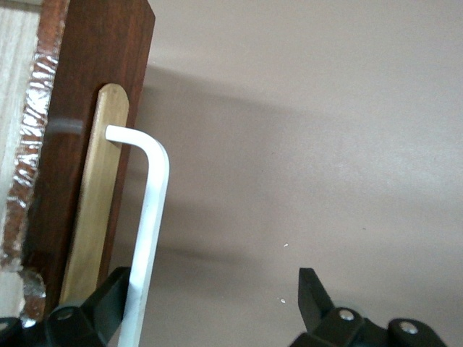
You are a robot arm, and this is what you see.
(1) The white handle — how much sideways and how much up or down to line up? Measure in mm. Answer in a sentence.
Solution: You'd go 46 mm left and 85 mm up.
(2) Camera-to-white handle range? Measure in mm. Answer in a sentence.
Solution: I'd say 137 mm.
